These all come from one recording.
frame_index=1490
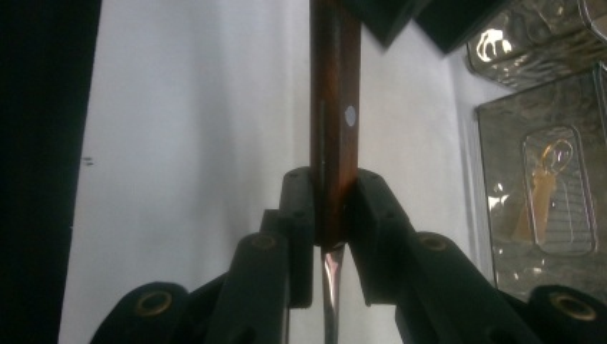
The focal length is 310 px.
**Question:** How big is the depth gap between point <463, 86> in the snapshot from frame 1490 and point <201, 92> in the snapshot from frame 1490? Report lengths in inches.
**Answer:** 4.7

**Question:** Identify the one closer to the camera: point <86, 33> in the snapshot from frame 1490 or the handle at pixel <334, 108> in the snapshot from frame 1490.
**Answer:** handle at pixel <334, 108> in the snapshot from frame 1490

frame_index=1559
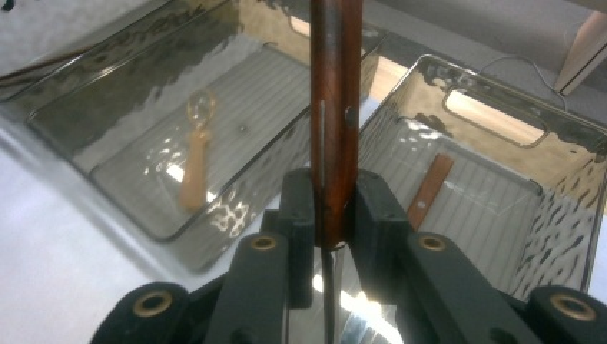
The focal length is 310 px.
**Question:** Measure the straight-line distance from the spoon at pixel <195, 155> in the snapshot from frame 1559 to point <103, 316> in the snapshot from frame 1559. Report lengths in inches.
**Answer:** 5.6

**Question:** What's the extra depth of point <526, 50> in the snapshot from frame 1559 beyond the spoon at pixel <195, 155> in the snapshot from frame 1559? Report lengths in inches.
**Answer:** 50.4

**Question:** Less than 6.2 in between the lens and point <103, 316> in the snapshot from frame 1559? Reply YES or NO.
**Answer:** NO.

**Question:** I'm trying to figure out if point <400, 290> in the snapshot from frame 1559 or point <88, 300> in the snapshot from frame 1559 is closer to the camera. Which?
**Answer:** point <400, 290> in the snapshot from frame 1559

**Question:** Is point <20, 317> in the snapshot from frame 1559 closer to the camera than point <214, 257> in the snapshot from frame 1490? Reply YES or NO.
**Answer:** NO.

